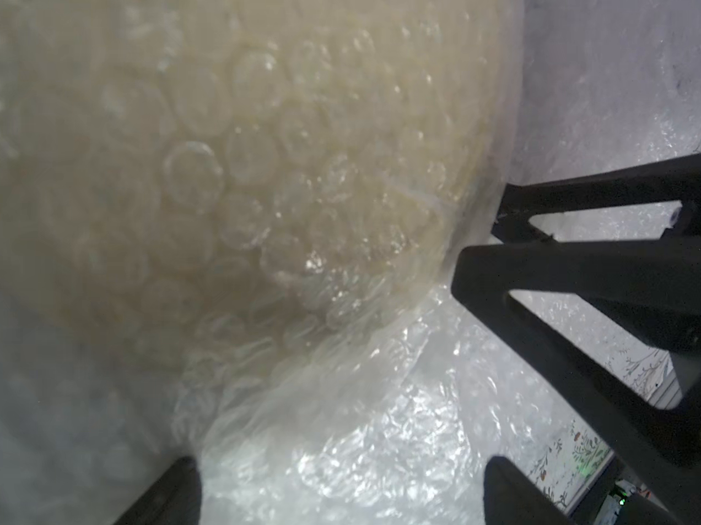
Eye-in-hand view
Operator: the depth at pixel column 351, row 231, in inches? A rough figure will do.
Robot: 4
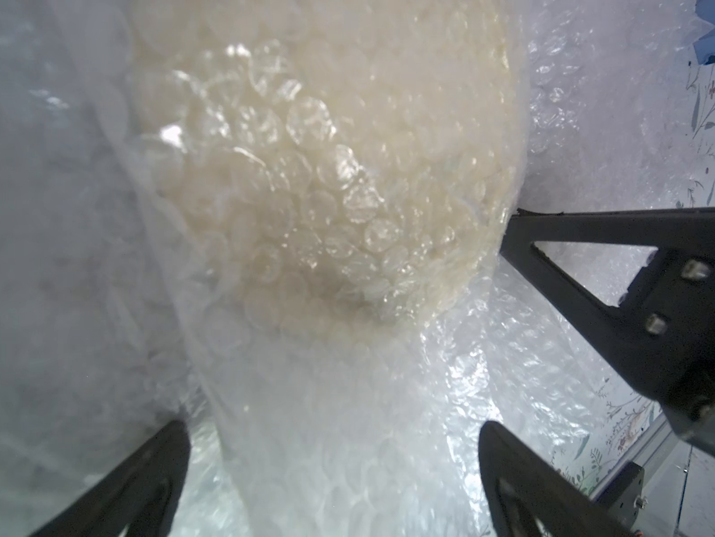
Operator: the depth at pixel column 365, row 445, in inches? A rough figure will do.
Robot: 5
